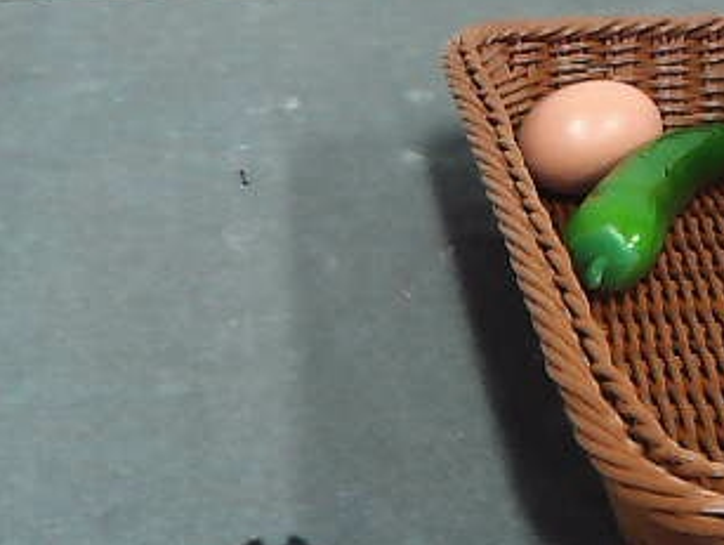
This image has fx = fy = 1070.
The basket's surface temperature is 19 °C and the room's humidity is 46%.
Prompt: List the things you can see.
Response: wicker basket, egg, green pepper, grey surface

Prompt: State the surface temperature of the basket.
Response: The basket's surface temperature is 19 °C.

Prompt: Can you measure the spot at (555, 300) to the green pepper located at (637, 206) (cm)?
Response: 10.7

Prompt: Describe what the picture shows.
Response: A brown wicker basket holding an egg and a green pepper sits on a grey surface.

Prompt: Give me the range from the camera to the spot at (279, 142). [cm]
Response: 50.7

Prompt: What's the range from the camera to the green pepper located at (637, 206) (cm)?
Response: 36.6

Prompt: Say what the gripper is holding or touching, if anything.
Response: nothing

